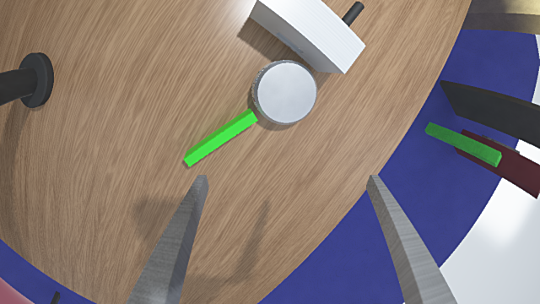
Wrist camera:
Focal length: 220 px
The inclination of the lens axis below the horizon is 66°.
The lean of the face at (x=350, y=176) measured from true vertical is 90°.
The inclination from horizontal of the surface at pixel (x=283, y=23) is 89°.
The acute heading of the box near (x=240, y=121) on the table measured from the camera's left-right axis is 31°.
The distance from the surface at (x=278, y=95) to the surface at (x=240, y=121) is 5.8 centimetres.
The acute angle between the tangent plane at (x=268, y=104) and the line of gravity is 90°.
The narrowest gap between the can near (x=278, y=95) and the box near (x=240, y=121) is 0.8 centimetres.
